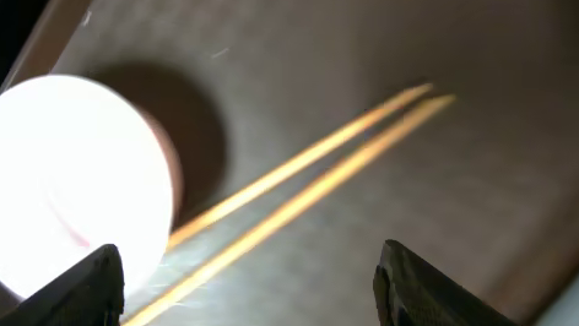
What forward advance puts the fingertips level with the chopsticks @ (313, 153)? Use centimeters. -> about 12.9 centimeters
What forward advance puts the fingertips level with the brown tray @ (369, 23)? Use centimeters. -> about 15.0 centimeters
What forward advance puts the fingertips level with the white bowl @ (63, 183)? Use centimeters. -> about 14.4 centimeters
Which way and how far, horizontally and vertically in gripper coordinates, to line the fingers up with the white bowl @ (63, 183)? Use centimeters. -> left: 11.5 centimeters, down: 6.4 centimeters
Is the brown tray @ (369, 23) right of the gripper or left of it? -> right
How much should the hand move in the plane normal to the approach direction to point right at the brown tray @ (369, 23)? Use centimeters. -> right: 6.8 centimeters, up: 3.5 centimeters
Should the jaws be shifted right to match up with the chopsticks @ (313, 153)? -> yes
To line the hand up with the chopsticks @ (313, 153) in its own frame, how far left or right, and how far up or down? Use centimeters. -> right: 3.9 centimeters, down: 3.4 centimeters
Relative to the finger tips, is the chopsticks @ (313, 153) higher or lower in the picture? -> higher
